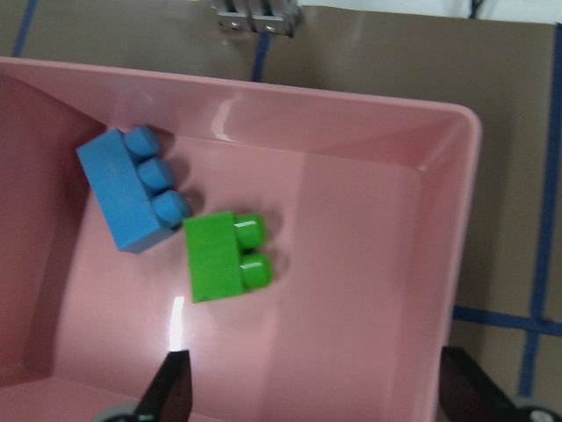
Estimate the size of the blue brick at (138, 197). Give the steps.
Physical size ≈ 9.7 cm
Edges: (109, 132), (158, 241)
Size in pixels = √((158 − 109)² + (241 − 132)²) = 120 px
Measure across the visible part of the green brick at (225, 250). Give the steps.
Physical size ≈ 6.2 cm
Edges: (220, 212), (233, 296)
Size in pixels = √((233 − 220)² + (296 − 212)²) = 85 px
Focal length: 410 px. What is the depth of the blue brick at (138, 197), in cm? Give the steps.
Distance from the camera = focal length × physical size ÷ size in pixels = 410 × 9.7 ÷ 120 = 33.1 cm
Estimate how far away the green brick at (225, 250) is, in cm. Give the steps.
Distance from the camera = focal length × physical size ÷ size in pixels = 410 × 6.2 ÷ 85 = 29.9 cm
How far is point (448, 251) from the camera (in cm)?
22.1
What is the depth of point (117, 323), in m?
0.339
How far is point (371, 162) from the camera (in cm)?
32.7
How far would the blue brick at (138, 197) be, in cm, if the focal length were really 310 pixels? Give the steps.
Distance from the camera = focal length × physical size ÷ size in pixels = 310 × 9.7 ÷ 120 = 25.1 cm
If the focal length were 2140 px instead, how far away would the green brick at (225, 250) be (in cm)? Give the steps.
Distance from the camera = focal length × physical size ÷ size in pixels = 2140 × 6.2 ÷ 85 = 156.1 cm
